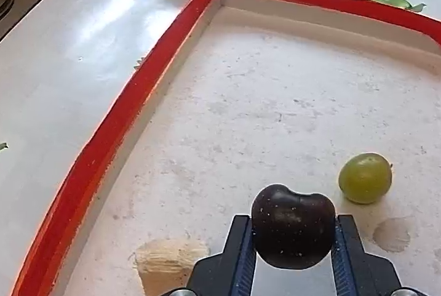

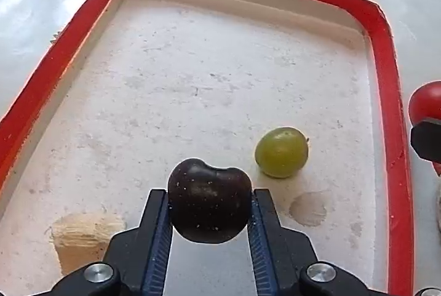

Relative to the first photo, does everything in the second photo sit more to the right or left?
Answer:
left
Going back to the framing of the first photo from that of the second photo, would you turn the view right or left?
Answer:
left
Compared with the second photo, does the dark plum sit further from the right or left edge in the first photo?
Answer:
left
